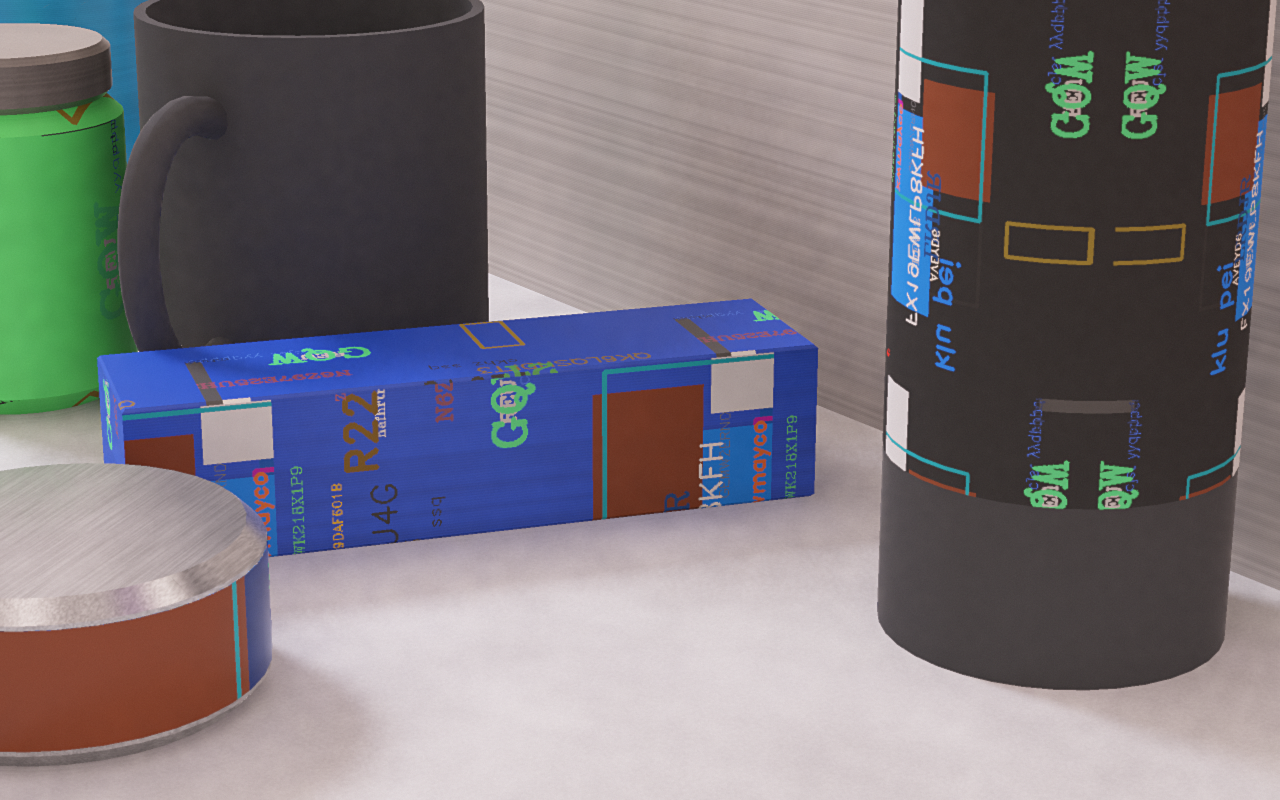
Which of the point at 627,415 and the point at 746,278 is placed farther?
the point at 746,278

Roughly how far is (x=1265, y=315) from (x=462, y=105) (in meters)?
0.21

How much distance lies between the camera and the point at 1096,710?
0.52m

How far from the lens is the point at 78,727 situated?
1.613 ft

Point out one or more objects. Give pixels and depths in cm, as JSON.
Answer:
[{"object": "box", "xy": [479, 422], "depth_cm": 60.8}]

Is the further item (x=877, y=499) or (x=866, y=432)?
(x=866, y=432)

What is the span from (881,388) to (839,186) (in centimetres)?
5.5

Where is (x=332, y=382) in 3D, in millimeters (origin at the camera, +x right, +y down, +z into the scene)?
(-72, -4, 600)

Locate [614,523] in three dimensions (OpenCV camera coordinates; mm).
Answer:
(-6, 30, 624)

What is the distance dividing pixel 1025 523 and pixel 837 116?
191 millimetres

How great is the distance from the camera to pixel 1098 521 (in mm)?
521

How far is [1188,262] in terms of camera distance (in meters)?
0.51

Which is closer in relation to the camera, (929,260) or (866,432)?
(929,260)

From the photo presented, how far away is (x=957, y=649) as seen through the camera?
0.54 m

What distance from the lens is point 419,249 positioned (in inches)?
25.99

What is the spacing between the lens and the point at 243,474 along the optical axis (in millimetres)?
593

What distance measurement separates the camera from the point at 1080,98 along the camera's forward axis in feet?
1.62

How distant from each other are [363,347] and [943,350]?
0.17 m
